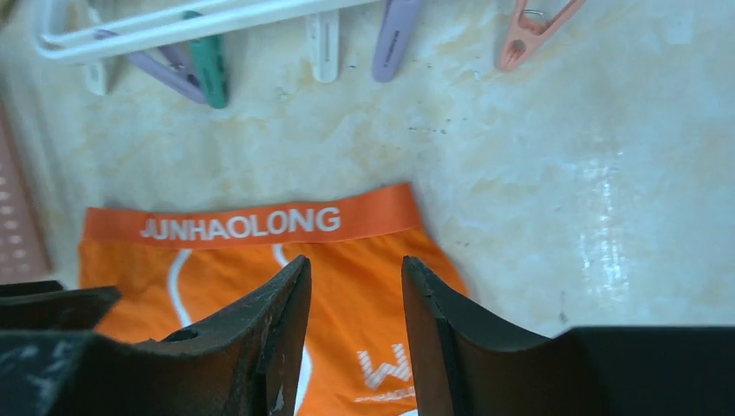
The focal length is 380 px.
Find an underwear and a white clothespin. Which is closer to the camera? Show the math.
Underwear: pixel (185, 262), depth: about 31.3 cm
White clothespin: pixel (322, 22), depth: about 23.1 cm
Comparison: 23.1 < 31.3
Closer: white clothespin
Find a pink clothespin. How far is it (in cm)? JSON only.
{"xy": [529, 32], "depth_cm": 19.8}
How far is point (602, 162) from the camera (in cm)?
21.8
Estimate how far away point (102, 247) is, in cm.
33.6
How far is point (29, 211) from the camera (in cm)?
38.0
